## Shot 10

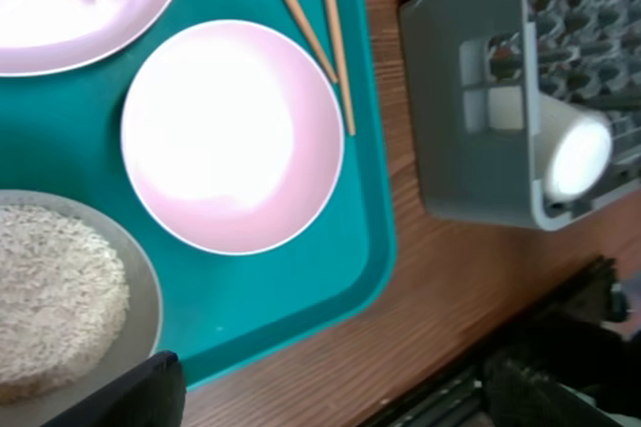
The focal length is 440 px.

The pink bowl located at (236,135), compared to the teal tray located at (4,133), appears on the right side in the image.
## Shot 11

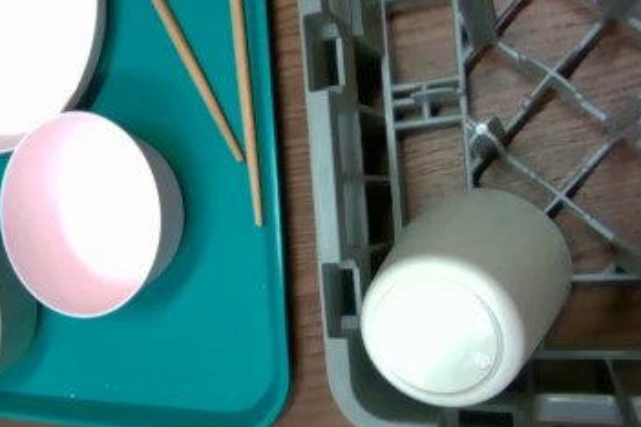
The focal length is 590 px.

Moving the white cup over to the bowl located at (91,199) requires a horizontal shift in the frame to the left.
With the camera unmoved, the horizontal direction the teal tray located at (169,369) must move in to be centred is right.
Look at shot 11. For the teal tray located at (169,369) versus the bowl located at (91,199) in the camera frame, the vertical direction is down.
